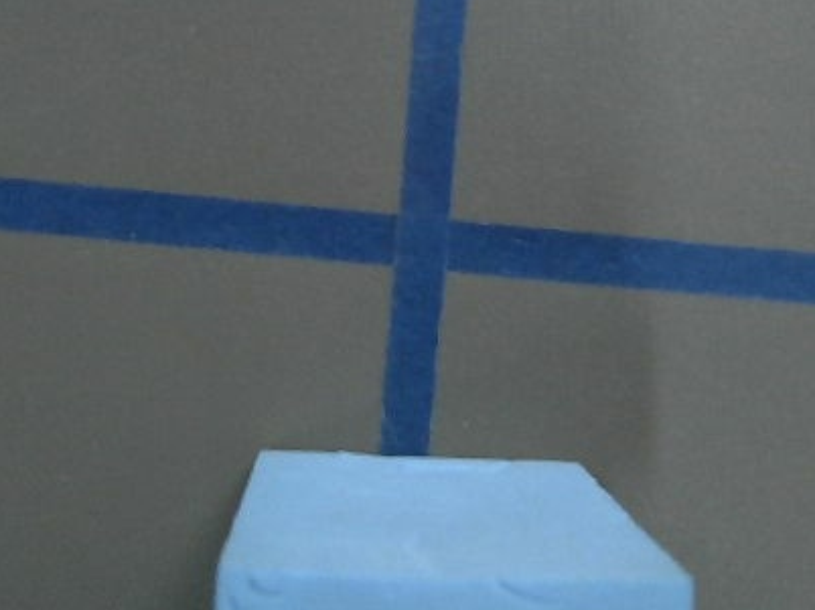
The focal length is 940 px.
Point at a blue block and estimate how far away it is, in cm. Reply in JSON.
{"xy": [378, 572], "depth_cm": 11.9}
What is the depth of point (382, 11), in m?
0.179
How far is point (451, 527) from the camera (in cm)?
13.7
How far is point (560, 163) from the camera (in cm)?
18.0
